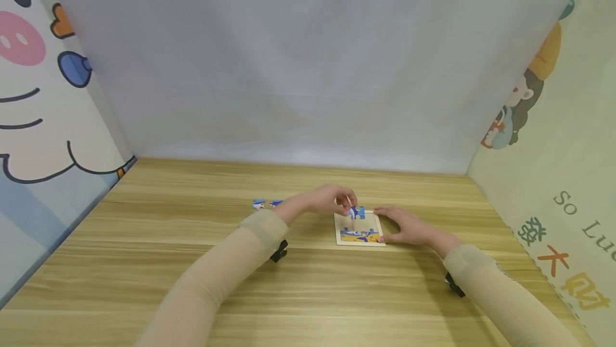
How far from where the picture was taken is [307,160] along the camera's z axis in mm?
739

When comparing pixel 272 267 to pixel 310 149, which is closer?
pixel 272 267

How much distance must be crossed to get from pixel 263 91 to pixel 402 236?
1.668 ft

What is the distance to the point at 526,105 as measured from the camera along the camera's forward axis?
22.65 inches

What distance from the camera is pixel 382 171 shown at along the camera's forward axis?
0.728 m

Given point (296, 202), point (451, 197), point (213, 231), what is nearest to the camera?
point (296, 202)

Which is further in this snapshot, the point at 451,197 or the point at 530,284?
the point at 451,197

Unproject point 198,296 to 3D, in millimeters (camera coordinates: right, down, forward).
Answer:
(-134, 159, 288)

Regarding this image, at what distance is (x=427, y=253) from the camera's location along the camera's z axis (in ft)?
1.767

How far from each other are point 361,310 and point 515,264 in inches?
14.17

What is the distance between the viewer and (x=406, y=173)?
0.736m

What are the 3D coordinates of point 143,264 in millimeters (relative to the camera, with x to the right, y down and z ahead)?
(-313, 184, 454)

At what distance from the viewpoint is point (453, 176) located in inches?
29.90

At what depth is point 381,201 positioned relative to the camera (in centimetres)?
63.7

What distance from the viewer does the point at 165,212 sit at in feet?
1.873

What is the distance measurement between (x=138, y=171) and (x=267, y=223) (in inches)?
19.73

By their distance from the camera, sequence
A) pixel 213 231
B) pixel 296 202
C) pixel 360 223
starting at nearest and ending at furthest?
pixel 296 202, pixel 213 231, pixel 360 223

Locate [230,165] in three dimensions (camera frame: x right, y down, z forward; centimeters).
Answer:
(-24.3, -3.0, 72.7)

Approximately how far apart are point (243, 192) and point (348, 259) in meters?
0.321

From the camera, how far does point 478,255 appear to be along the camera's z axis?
1.338 ft

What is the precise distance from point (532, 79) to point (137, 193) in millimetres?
998

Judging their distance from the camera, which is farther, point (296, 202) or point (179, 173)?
point (179, 173)

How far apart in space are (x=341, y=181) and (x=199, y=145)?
0.417 meters
